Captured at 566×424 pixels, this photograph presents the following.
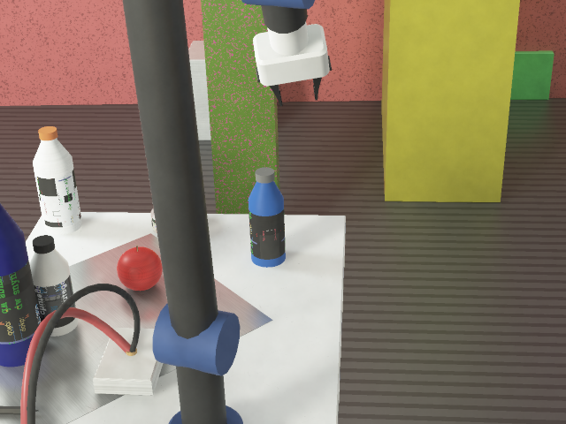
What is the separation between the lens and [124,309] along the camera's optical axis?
1430mm

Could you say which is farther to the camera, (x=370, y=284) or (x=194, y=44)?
(x=194, y=44)

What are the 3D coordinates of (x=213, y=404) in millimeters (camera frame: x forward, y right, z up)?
(1105, -82, -226)

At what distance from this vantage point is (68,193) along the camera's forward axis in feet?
5.26

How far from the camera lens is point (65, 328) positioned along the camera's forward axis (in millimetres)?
1375

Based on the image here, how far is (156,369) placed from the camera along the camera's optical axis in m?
1.27

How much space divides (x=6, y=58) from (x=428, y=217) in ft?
6.33

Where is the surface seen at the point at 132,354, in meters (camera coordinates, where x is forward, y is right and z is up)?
(1.286, -0.206, -0.195)

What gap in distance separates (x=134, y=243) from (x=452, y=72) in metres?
1.62

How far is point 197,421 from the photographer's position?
1114mm

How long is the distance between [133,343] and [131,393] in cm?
6.7

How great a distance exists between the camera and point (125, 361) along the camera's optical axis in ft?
4.19

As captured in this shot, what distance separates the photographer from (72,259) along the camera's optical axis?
5.124 ft

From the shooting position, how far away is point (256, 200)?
1471 millimetres

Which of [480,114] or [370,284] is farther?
[480,114]

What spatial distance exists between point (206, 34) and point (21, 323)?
1421 mm

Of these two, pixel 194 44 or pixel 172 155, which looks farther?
pixel 194 44
